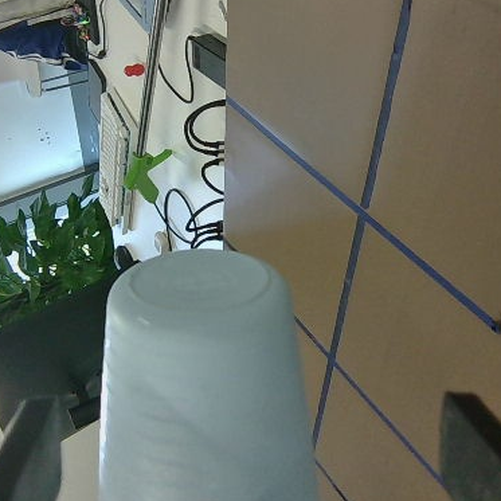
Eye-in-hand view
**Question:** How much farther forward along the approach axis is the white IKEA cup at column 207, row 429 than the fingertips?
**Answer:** It's 0.7 in.

